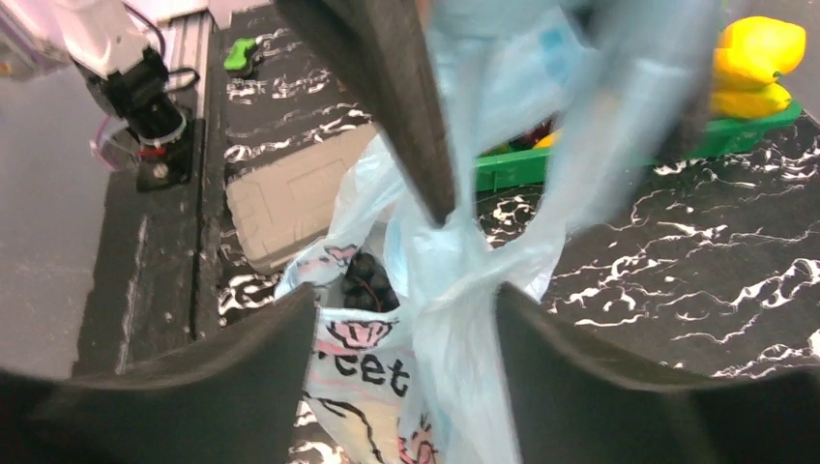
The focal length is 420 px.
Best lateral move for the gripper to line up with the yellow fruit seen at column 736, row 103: right.
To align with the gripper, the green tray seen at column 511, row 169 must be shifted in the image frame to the left.
